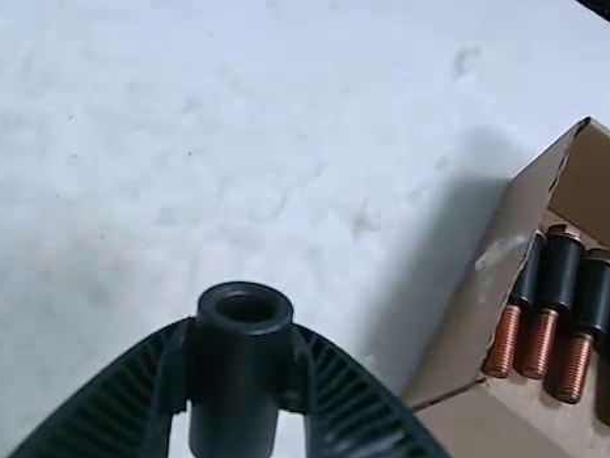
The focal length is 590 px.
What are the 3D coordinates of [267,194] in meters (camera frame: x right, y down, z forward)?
(-0.016, -0.015, 0.251)

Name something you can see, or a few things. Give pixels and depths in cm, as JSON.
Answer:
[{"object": "black sleeve", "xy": [240, 381], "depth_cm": 11.9}, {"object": "box", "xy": [462, 340], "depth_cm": 21.3}]

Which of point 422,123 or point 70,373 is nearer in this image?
point 70,373

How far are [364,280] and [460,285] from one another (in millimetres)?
43

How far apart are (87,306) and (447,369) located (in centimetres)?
12.6

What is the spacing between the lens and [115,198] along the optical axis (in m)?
0.227

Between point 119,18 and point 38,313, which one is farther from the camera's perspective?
point 119,18

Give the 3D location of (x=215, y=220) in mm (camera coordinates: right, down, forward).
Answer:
(-36, -3, 236)

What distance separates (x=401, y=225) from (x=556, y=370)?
8.6 centimetres

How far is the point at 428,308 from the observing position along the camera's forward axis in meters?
0.250

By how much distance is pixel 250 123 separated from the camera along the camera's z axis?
0.874 feet

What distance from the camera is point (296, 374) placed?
0.398 ft

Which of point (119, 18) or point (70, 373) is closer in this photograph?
point (70, 373)

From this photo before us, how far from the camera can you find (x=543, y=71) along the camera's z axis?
35.3 cm

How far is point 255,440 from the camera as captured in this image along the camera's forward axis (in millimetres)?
127

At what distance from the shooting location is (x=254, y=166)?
0.838 feet

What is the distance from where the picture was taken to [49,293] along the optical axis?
0.201m

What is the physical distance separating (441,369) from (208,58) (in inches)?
6.76
